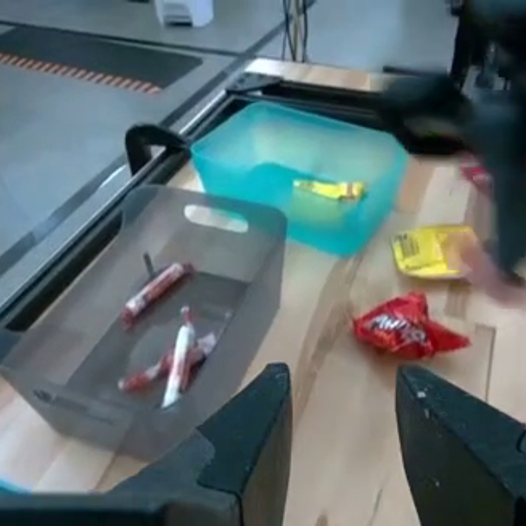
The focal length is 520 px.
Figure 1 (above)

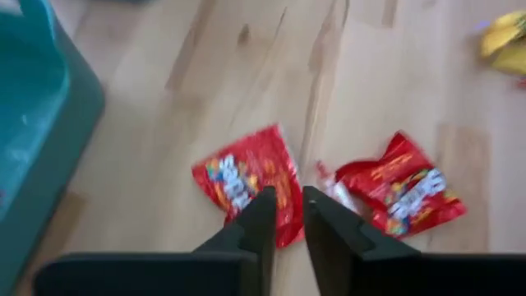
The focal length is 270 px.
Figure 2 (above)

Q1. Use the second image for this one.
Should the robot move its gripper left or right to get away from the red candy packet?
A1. left

